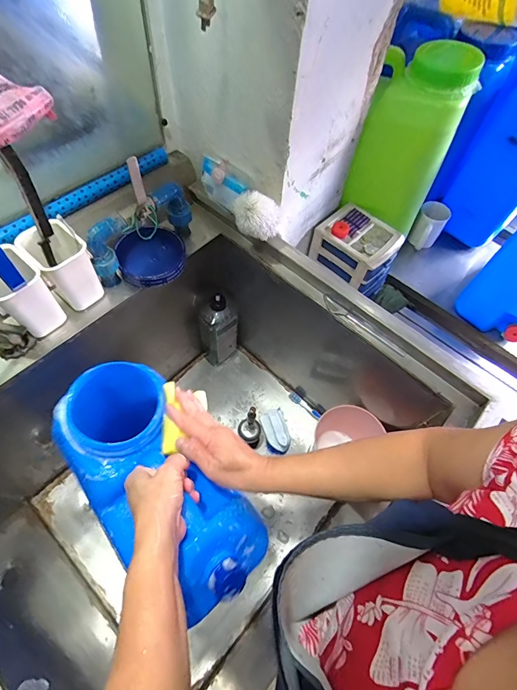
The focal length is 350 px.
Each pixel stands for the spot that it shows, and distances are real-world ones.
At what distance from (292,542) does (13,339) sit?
668 millimetres

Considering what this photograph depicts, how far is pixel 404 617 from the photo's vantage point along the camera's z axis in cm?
23.0

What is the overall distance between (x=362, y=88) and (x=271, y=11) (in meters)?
0.248

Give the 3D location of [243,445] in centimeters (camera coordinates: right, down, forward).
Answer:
(-1.9, 12.5, 43.7)

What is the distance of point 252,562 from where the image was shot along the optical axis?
1.410ft

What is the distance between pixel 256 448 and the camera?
856 millimetres

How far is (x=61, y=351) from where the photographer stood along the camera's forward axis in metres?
0.877

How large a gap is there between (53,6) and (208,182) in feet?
0.977

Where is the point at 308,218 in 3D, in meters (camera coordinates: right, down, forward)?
(0.108, -0.274, 0.762)

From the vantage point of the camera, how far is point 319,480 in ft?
1.365

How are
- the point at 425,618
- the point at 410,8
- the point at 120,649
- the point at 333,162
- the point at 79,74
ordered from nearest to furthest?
1. the point at 425,618
2. the point at 120,649
3. the point at 79,74
4. the point at 333,162
5. the point at 410,8

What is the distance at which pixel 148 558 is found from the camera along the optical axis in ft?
1.042

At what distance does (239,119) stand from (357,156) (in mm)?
360

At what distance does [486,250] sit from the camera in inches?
39.50

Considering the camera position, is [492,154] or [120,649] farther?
[492,154]

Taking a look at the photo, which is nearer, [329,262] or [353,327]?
[353,327]

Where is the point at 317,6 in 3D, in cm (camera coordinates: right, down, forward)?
(6.9, -39.9, 41.5)

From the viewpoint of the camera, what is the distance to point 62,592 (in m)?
0.700

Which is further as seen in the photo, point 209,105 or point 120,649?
point 209,105

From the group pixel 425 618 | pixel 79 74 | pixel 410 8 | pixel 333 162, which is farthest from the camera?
pixel 410 8

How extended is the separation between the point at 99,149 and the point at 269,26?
319mm

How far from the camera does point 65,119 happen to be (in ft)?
1.700

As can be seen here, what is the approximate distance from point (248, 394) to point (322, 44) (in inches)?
27.97
